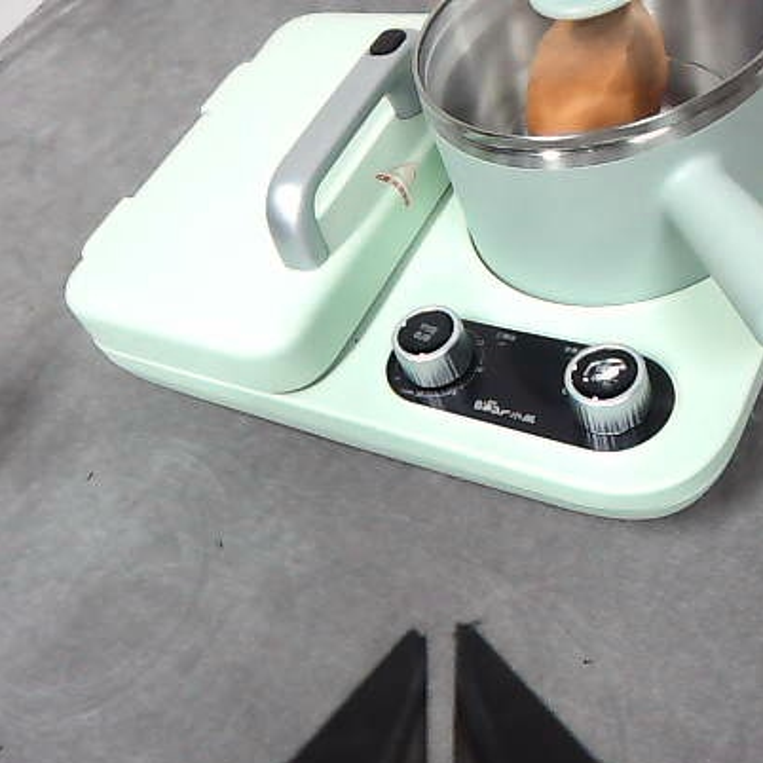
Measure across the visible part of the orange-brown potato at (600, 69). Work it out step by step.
Physical span ~ 5.8 cm
Edges: (530, 87), (664, 53)
Span in the image = sqrt((664 - 530)**2 + (87 - 53)**2) = 138 px
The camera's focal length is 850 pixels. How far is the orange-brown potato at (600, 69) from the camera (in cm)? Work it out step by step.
Depth = focal length * physical span / span in the image = 850 * 5.8 / 138 = 35.7 cm
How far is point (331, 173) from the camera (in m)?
0.41
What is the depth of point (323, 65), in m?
0.50
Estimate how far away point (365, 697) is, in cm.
10.0
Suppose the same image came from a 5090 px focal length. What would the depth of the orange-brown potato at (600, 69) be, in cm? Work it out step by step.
Depth = focal length * physical span / span in the image = 5090 * 5.8 / 138 = 213.9 cm
